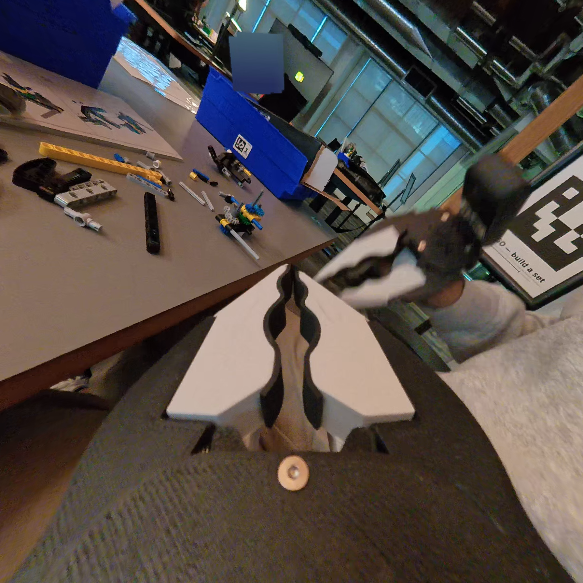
The grey table @ (87, 286) and the framed marker sign @ (577, 225): how much farther off is the second one in centimeters? Answer: 39.1
For this image, determine the depth of the black beam @ (152, 222). Give it in centimeters. Answer: 23.1
camera to the black sub-assembly @ (232, 166) distance pls
Give it in centimeters. Answer: 46.7
Tell me how far into the scene the grey beam @ (87, 193) sits, measured from the camera. Give it in centimeters. Answer: 20.5
Between the open instruction booklet @ (87, 117) and the yellow long beam @ (100, 161), which is nearer the lens? Answer: yellow long beam
I'm trying to figure out if the spot at (228, 442) or the spot at (505, 109) is closer to the camera. Which? Answer: spot at (228, 442)
Tell me how far into the scene the spot at (92, 229) sits, measured from the camera. Give it in centimeters. Answer: 19.4
